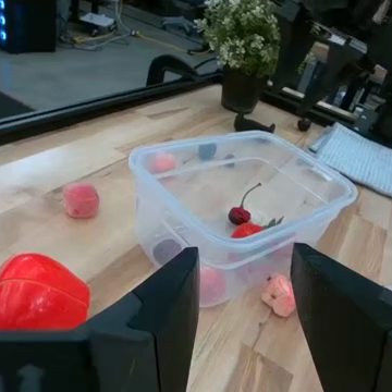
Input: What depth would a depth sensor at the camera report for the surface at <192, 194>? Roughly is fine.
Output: ~330 millimetres
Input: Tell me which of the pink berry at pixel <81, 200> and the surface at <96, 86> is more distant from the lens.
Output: the surface at <96, 86>
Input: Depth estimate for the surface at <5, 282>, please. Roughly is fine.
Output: ~190 millimetres
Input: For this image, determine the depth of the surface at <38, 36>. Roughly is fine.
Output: ~3175 millimetres
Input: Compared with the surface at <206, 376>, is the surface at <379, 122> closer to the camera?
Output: no
